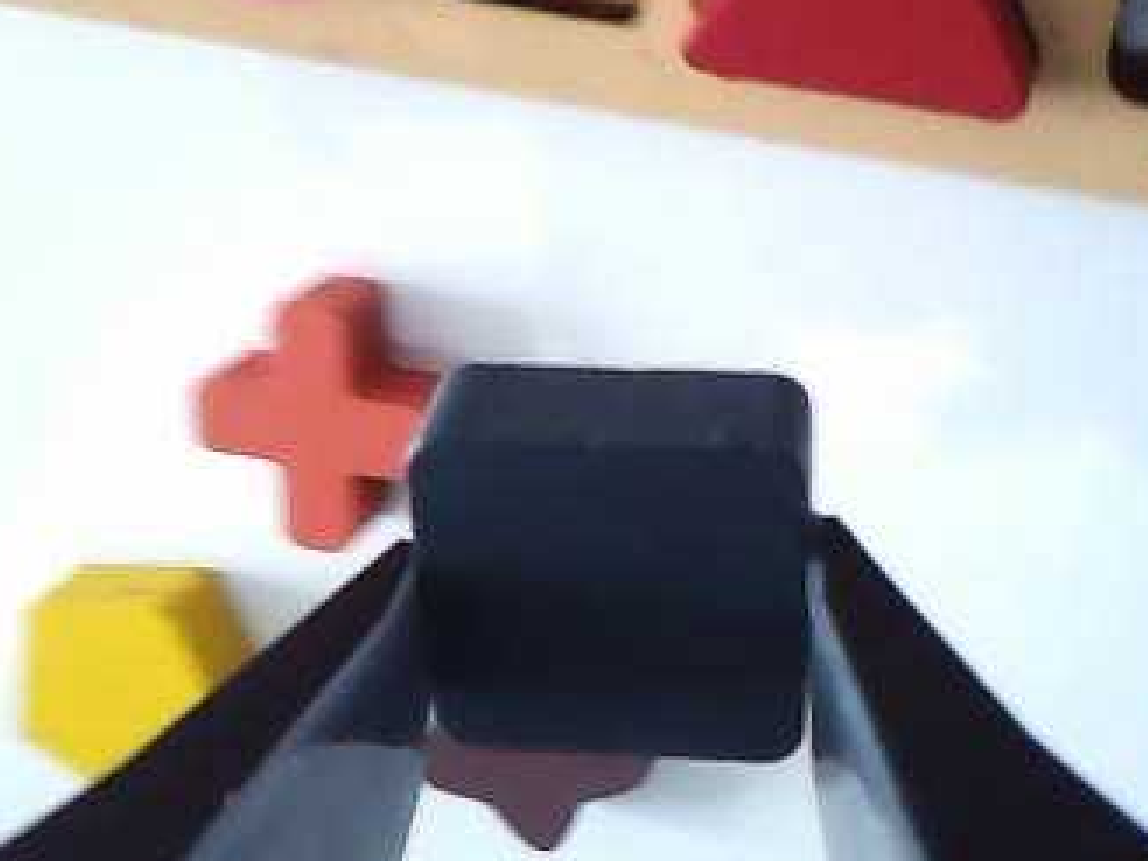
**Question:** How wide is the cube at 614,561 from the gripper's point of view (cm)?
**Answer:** ~3.0 centimeters.

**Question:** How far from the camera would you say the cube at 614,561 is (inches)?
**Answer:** ~4.7 inches.

